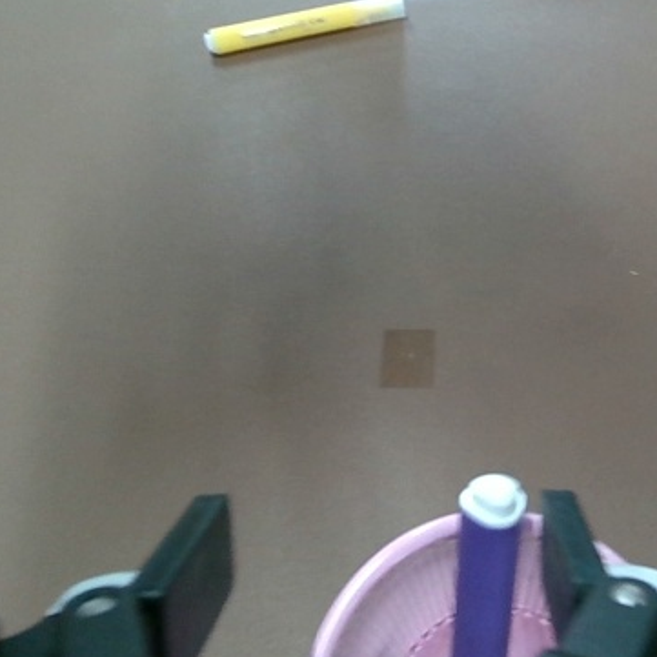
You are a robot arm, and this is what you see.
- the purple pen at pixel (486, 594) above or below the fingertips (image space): Below.
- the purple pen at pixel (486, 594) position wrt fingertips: Right 2.3 centimetres, down 1.7 centimetres, back 0.2 centimetres.
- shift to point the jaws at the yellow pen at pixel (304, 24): Left 7.5 centimetres, up 18.7 centimetres.
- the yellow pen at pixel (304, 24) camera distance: 47.0 centimetres.
